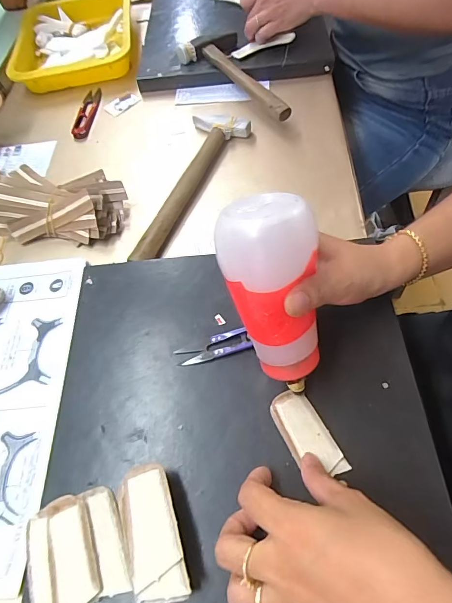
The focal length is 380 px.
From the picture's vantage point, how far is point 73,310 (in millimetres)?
416

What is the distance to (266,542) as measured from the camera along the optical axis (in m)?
0.234

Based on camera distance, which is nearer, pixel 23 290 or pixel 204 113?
pixel 23 290

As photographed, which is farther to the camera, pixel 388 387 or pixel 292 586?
pixel 388 387

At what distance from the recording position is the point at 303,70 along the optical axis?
552mm

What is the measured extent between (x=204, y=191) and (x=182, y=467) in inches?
12.05

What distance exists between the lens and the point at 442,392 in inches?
14.72

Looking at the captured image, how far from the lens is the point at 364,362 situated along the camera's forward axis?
0.328 m

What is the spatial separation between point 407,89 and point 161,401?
603mm

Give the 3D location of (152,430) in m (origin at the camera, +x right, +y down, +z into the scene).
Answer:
(-0.059, 0.105, 0.329)

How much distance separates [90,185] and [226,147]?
0.599 feet

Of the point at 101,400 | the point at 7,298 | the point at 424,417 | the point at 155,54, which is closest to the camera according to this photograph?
the point at 424,417

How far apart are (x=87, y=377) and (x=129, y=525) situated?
13.0 centimetres

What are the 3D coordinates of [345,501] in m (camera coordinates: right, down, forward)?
(0.072, 0.120, 0.235)

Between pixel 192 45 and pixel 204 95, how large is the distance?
2.81 inches

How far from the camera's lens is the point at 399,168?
62.7 centimetres

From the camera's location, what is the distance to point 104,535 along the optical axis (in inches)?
11.51

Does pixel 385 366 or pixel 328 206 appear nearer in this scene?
pixel 385 366

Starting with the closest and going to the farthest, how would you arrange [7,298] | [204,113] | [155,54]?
[7,298]
[204,113]
[155,54]

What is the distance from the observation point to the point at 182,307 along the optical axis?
1.253 ft

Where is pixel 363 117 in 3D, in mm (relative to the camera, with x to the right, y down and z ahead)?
(241, -323, 641)

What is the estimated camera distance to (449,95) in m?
0.588

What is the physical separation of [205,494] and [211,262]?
209 millimetres
